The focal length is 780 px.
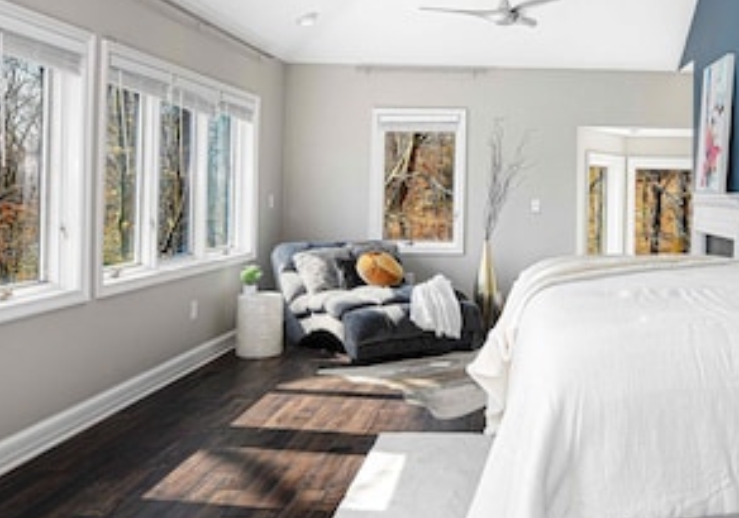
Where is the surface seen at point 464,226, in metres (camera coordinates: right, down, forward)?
(0.87, -0.30, 7.01)

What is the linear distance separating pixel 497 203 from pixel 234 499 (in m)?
4.27

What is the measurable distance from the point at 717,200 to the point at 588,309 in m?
3.20

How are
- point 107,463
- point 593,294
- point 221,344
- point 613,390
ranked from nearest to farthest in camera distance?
point 613,390 < point 593,294 < point 107,463 < point 221,344

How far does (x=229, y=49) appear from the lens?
600cm

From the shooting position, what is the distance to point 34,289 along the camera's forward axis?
4.13 metres

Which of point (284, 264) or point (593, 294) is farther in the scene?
point (284, 264)

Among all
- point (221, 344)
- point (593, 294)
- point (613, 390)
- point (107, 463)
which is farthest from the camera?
point (221, 344)

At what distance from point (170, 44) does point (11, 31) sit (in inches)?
59.7

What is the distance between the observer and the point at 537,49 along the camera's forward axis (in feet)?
21.4

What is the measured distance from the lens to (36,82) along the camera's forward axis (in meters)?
4.10

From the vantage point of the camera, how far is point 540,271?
284 cm

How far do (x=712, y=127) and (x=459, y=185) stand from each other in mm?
2587

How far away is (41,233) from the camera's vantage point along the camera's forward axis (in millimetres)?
4246

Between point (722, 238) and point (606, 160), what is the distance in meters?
2.40

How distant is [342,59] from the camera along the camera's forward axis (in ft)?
23.0

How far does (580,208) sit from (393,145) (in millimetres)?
1797

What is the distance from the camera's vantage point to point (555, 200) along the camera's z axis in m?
6.82

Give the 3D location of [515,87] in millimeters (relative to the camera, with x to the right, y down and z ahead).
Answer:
(1305, -1547, 6792)

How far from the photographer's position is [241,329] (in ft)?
19.3

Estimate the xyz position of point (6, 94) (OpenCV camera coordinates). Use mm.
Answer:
(-1569, -756, 3875)

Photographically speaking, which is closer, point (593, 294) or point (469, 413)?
point (593, 294)

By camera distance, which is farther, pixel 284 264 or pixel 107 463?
pixel 284 264
